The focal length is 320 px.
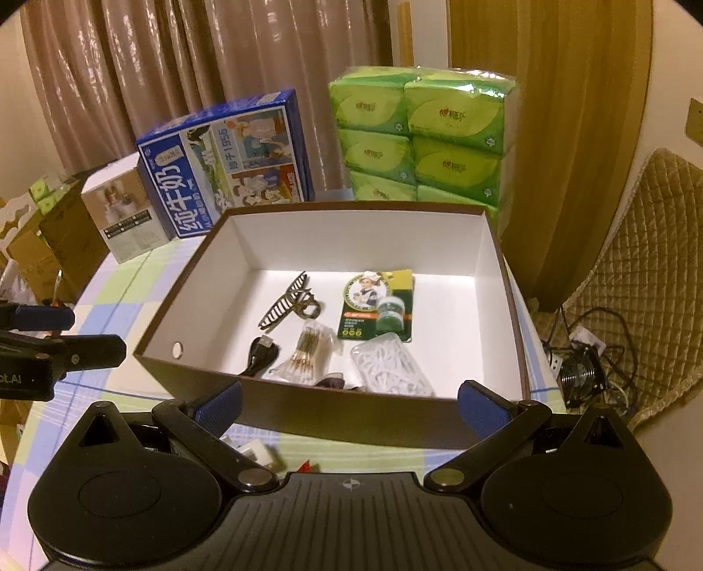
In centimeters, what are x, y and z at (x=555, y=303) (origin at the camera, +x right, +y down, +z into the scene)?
(62.9, -0.3, 86.3)

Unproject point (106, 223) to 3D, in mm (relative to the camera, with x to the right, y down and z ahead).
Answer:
(-472, -159, 503)

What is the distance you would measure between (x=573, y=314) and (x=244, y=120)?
2.943 feet

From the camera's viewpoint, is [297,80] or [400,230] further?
[297,80]

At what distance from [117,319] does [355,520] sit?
0.581m

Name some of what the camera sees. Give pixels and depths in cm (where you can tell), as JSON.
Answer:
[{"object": "green carded balm jar", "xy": [379, 309], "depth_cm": 38.9}, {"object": "black cable", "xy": [261, 353]}, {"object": "fan", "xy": [579, 374], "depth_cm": 57.2}, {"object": "cotton swab packet", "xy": [307, 351], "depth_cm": 35.5}]

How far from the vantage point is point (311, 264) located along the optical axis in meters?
0.472

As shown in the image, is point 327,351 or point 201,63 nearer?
point 327,351

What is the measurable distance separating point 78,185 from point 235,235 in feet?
3.849

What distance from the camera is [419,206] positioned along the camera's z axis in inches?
14.65

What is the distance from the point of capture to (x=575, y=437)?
0.200ft

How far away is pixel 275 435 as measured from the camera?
12.82 inches

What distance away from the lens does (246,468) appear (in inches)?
2.37

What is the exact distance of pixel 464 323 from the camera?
39.0cm

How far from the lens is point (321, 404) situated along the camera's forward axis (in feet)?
0.805

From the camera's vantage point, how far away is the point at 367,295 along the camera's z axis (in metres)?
0.436

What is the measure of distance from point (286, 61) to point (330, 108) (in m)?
0.286

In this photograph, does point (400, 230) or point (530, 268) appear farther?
point (530, 268)
